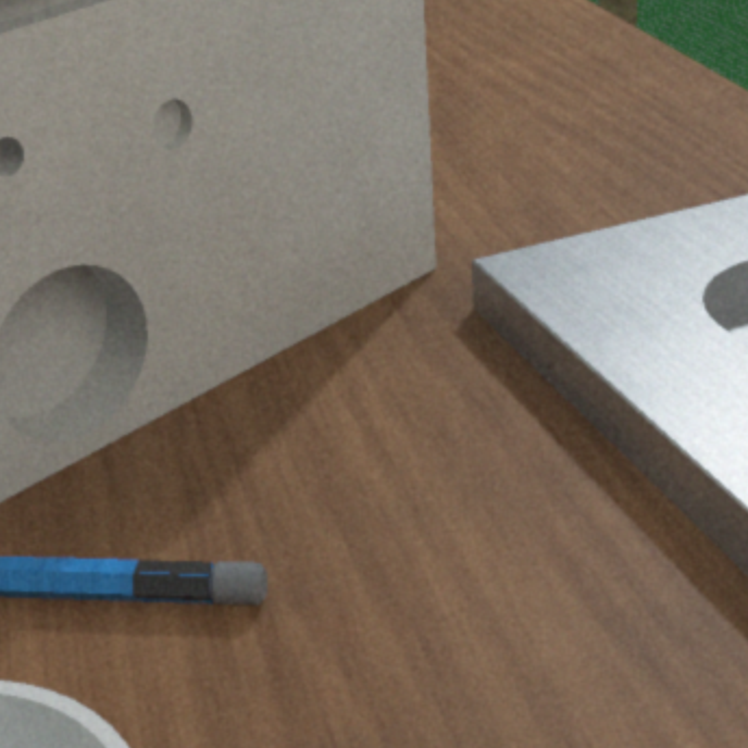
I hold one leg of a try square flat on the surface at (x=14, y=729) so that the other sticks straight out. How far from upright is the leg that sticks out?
84°
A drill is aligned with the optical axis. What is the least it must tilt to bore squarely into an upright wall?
31°
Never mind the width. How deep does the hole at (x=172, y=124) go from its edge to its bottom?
0.004 m
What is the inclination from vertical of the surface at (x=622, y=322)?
90°
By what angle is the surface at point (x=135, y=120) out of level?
90°
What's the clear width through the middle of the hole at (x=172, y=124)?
0.010 m
